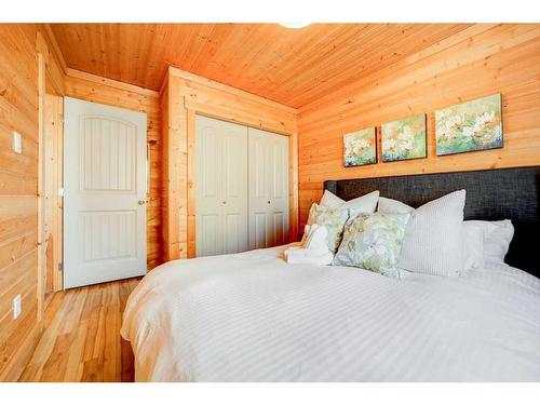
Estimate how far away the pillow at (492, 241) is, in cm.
138.1
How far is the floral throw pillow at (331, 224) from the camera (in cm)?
162.3
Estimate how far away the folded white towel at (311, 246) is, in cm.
147.2
